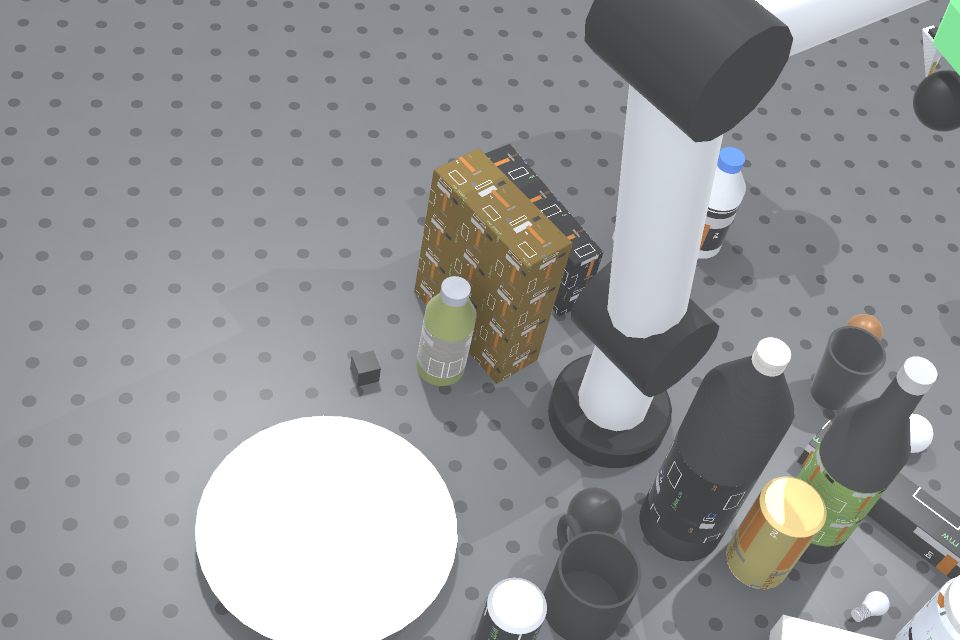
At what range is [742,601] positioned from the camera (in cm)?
133.3

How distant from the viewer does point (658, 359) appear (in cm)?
124.4

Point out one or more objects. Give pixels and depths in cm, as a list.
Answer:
- box (493, 260): 133.5 cm
- mug (593, 580): 131.9 cm

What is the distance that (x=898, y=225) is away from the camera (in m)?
1.685

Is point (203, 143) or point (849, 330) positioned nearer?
point (849, 330)

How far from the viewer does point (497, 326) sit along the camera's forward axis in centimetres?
139.0

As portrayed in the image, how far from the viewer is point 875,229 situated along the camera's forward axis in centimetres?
167.5

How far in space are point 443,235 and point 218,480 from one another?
1.129 ft

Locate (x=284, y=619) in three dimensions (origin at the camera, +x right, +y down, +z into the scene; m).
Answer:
(-0.184, 0.282, 1.239)

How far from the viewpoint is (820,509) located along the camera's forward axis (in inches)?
49.87

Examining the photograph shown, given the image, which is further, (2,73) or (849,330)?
(2,73)

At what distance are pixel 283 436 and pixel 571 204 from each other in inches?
19.43

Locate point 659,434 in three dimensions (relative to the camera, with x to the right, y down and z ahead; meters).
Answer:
(0.191, 0.122, 1.398)

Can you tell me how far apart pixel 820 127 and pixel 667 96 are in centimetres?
93.8

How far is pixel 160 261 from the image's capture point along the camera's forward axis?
148.8cm

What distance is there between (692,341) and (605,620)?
277mm

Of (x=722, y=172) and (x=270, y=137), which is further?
(x=270, y=137)

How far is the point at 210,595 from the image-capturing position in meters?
1.258
